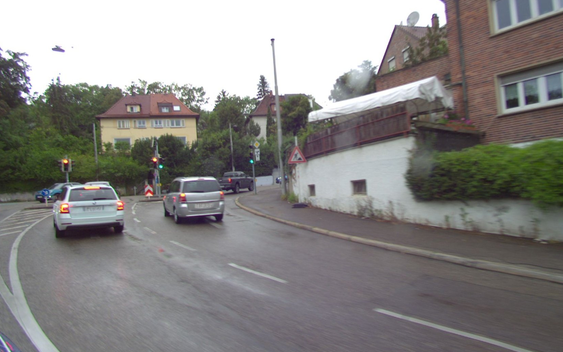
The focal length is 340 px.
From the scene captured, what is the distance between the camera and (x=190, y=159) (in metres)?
47.9

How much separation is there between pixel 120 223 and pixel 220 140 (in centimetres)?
4111

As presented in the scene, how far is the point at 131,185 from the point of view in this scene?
4583cm

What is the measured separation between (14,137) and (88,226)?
4869 cm

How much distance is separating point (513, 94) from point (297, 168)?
8.72 metres

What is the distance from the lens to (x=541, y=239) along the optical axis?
726cm

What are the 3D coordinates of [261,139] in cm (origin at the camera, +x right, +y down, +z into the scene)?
(-366, -644, 6106)

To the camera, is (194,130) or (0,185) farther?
(194,130)

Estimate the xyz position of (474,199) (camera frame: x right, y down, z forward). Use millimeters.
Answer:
(4520, 529, 8053)

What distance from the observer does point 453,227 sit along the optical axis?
8.73m

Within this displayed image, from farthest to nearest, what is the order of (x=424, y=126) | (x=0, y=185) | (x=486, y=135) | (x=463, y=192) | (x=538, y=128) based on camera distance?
(x=0, y=185) > (x=486, y=135) > (x=538, y=128) > (x=424, y=126) > (x=463, y=192)

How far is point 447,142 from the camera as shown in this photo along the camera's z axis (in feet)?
35.1

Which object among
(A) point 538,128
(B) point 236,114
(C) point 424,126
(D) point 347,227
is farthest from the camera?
(B) point 236,114

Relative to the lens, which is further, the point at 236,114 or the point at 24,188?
the point at 236,114

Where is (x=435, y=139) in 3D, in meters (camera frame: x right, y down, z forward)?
(4.40, -1.00, 9.81)

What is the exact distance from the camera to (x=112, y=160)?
43.7 m

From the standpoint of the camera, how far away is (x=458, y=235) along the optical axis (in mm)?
8615

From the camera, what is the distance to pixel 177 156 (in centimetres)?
4710

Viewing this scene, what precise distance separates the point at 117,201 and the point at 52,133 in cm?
5361

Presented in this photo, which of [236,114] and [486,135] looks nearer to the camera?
[486,135]

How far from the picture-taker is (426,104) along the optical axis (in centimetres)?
1376

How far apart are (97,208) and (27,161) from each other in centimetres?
3980

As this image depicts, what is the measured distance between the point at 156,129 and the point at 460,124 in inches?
2008
